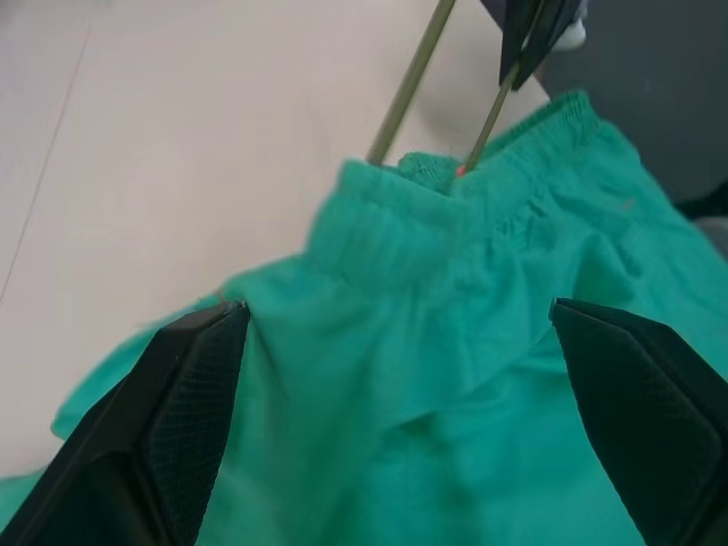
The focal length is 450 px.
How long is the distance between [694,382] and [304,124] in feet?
0.964

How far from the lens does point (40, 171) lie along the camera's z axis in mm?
326

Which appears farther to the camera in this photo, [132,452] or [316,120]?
[316,120]

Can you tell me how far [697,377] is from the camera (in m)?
0.067

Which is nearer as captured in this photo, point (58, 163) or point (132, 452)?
point (132, 452)

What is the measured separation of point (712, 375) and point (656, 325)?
0.014 m

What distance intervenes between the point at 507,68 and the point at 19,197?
0.333 m

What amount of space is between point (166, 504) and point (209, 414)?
0.018 meters

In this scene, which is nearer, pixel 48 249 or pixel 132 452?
pixel 132 452

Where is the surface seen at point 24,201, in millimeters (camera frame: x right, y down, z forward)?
(-241, -52, 309)

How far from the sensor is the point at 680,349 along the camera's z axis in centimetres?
7.3

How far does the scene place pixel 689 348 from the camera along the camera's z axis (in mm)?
73

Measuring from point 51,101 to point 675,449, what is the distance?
1.570 feet

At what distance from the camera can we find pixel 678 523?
0.063m

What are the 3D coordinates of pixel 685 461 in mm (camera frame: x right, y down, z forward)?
(45, 26, 62)

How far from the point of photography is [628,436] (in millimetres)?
75

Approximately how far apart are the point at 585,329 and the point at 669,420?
0.027 meters

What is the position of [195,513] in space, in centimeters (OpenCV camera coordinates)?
(-2.8, 3.9, 7.2)

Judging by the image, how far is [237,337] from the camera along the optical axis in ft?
0.315

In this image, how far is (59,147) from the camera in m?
0.339

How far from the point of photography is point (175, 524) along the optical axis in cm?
6.5
